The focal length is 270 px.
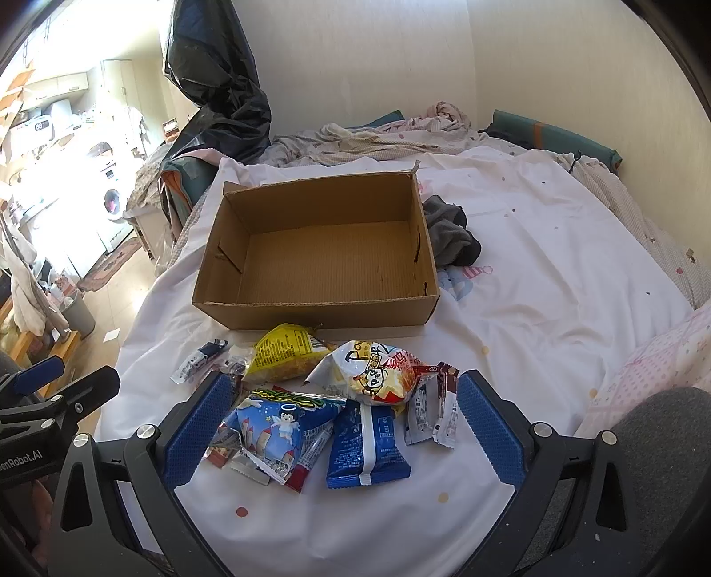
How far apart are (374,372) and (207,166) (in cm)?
71.7

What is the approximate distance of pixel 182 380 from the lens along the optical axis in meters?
0.282

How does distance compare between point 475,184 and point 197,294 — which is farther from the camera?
point 475,184

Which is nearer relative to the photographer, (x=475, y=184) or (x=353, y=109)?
(x=475, y=184)

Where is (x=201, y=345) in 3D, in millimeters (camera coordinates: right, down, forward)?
(-202, 71, 345)

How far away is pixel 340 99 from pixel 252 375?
180.6 centimetres

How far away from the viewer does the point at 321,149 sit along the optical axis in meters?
1.192

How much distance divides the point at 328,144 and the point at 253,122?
426 mm

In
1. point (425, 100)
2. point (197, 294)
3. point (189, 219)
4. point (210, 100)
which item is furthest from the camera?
point (425, 100)

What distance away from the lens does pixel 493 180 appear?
2.140 ft

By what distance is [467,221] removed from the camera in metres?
0.497

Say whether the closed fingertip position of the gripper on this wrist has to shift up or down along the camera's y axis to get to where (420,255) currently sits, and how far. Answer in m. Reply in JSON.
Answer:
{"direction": "up", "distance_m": 0.088}

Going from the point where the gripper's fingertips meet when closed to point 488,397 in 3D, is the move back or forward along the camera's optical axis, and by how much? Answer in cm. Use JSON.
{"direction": "back", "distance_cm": 4.7}

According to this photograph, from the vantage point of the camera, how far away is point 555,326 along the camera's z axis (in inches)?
11.24

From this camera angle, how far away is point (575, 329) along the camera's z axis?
10.50 inches

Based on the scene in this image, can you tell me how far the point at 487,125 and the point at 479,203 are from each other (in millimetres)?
1461

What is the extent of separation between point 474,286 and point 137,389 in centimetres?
51.4

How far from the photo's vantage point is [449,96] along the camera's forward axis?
1.404 meters

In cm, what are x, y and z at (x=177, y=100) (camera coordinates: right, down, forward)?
(-111.3, -130.3, 121.4)

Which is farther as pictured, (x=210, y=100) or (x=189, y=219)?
(x=210, y=100)

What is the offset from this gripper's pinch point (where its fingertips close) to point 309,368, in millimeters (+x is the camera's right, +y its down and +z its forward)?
(-37, 40, 151)

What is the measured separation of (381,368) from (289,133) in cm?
177.2

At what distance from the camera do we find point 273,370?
269mm

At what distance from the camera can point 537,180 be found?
58.9 centimetres

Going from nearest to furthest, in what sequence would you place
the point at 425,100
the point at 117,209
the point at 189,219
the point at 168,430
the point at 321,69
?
the point at 168,430 → the point at 189,219 → the point at 321,69 → the point at 425,100 → the point at 117,209

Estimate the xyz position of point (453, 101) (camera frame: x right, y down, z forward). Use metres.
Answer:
(0.754, -1.335, 1.427)

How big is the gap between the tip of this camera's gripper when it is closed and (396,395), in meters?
0.085
